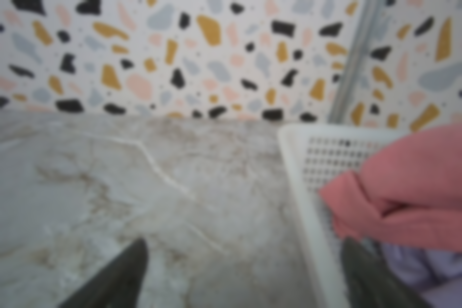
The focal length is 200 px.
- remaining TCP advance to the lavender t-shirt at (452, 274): 3.4 cm.
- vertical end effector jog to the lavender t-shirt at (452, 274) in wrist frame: Down by 8.3 cm.
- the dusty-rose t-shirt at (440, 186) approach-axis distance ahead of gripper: 5.8 cm.
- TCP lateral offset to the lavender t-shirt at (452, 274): Right by 17.6 cm.
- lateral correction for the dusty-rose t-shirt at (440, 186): Right.
